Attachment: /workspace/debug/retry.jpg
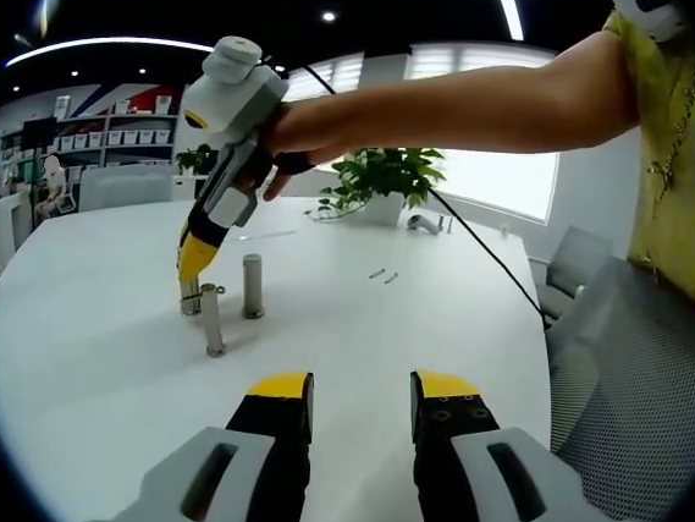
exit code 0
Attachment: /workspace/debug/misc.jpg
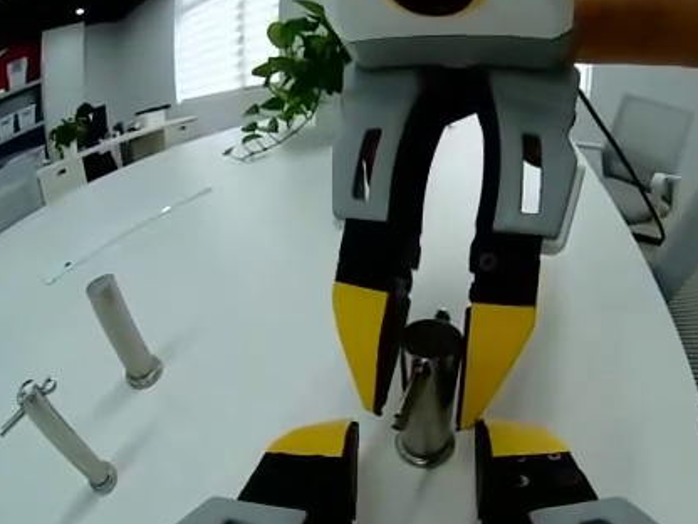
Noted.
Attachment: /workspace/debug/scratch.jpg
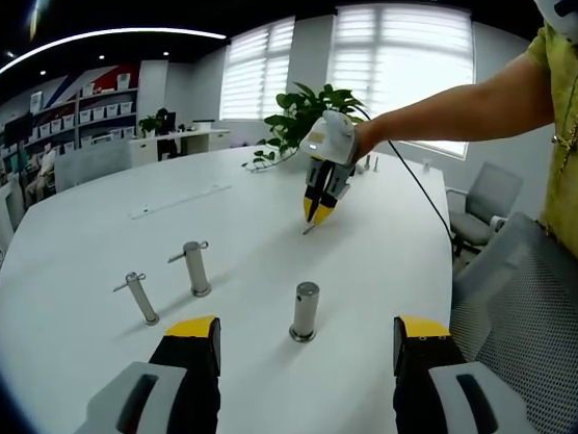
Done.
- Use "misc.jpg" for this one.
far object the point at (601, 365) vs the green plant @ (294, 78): The green plant @ (294, 78)
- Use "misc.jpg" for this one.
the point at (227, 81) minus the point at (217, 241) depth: 2707 mm
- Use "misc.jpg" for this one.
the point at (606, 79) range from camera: 1526 mm
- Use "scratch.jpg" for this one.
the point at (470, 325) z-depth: 182 mm
